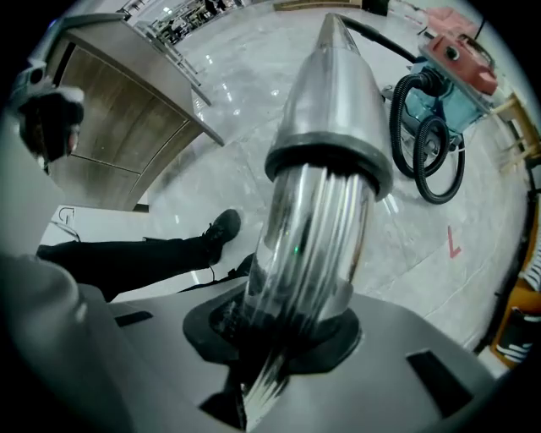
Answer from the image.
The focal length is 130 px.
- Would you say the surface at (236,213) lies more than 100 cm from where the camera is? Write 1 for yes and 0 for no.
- 0
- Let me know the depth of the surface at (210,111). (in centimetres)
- 61.8 cm from the camera.
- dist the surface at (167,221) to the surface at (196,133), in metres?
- I get 0.534 m.
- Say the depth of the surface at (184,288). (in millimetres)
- Roughly 585 mm from the viewpoint.
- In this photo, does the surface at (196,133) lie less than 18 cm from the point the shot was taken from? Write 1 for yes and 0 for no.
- 0
